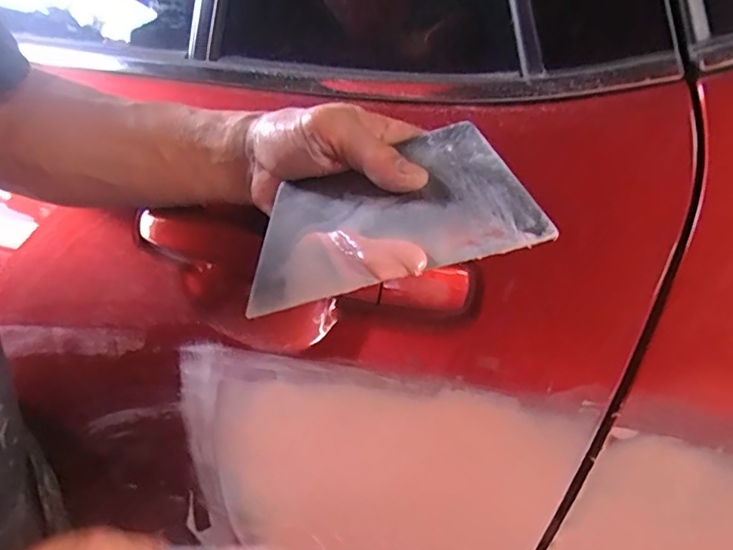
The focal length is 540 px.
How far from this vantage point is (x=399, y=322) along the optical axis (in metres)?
0.347

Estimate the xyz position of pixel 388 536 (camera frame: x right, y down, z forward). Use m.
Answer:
(0.016, 0.183, 0.376)

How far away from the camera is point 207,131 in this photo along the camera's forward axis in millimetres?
336

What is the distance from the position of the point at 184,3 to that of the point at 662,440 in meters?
0.430

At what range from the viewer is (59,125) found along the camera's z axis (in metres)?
0.343

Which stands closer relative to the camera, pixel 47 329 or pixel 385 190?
pixel 385 190

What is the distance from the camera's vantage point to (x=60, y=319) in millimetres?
446

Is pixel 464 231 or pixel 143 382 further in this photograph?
pixel 143 382

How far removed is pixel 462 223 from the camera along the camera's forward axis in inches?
9.90

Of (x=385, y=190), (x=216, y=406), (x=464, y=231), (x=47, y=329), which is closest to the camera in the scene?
(x=464, y=231)

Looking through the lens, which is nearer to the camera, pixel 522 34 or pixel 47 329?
pixel 522 34

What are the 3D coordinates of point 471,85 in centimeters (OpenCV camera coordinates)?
(6.6, -11.9, 33.9)

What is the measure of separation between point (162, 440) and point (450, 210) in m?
0.321

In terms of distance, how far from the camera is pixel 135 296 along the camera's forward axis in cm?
41.1

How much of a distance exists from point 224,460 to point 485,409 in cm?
21.1

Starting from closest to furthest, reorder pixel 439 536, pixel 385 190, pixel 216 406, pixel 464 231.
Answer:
pixel 464 231 → pixel 385 190 → pixel 439 536 → pixel 216 406

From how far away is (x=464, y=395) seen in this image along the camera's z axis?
1.094ft

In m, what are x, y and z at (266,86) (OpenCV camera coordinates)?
(-0.070, -0.132, 0.377)

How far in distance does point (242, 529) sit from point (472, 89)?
0.380 meters

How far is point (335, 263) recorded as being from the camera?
0.259 meters

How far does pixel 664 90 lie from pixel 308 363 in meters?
0.269

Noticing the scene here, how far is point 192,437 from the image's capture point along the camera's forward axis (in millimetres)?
421

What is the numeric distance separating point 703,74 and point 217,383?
365 mm
